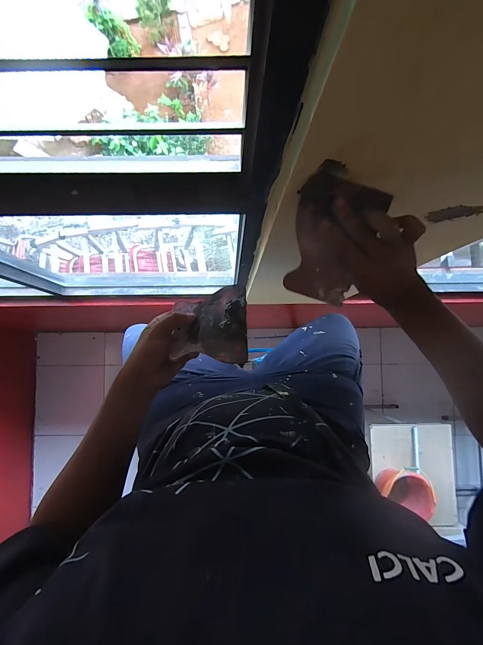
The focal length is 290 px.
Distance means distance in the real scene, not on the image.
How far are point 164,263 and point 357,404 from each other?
5.725ft

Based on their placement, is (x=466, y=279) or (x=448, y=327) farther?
(x=466, y=279)

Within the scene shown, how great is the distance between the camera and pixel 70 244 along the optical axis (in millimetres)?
2404

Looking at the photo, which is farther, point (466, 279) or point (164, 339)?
point (466, 279)

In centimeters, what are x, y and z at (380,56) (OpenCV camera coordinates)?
(27.6, -53.0, 62.8)

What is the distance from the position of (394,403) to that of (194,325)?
2.556 metres

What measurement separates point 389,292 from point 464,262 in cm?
198.7

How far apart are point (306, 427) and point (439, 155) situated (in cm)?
61.3

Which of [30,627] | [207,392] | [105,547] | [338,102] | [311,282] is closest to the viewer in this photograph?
[30,627]

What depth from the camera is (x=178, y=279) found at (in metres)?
1.153

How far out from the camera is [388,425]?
183.6cm

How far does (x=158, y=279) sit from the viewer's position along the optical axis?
1156mm

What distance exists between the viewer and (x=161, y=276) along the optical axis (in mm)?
1158

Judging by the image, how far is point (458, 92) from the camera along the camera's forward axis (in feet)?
1.852

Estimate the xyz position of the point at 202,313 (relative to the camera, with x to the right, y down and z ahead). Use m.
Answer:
(-0.055, -0.009, 0.398)

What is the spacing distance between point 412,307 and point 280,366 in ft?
0.833

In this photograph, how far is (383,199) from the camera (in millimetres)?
365

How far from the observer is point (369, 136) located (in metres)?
0.710

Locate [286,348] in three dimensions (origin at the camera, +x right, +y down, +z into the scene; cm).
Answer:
(9.2, 5.9, 61.9)

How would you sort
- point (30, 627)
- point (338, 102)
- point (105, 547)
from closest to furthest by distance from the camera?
point (30, 627) → point (105, 547) → point (338, 102)

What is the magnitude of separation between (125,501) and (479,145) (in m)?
0.757

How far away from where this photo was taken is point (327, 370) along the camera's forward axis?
1.854 ft

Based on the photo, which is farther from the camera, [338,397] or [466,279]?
[466,279]
